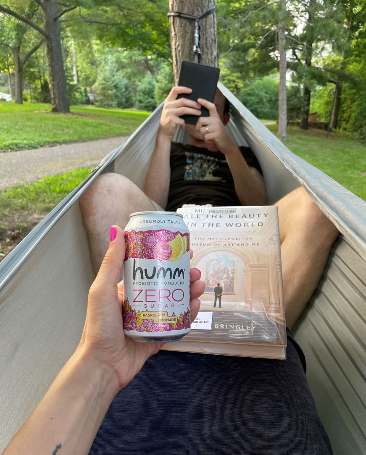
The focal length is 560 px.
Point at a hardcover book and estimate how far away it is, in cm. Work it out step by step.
Location: (236, 282)
Opposite edges: (232, 207), (240, 354)
Span in pixels = sqrt((240 - 232)^2 + (354 - 207)^2) = 147 px
True span ≈ 18.7 cm
Distance from the camera = focal length * true span / span in pixels = 560 * 18.7 / 147 = 71.2 cm
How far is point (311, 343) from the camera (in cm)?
75.2
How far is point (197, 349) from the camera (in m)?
0.66
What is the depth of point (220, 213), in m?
0.77
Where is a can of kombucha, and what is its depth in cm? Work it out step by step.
Location: (156, 277)
Opposite edges: (156, 341), (157, 211)
Span in pixels = sqrt((157 - 156)^2 + (341 - 211)^2) = 130 px
True span ≈ 13.0 cm
Distance from the camera = focal length * true span / span in pixels = 560 * 13.0 / 130 = 56.0 cm
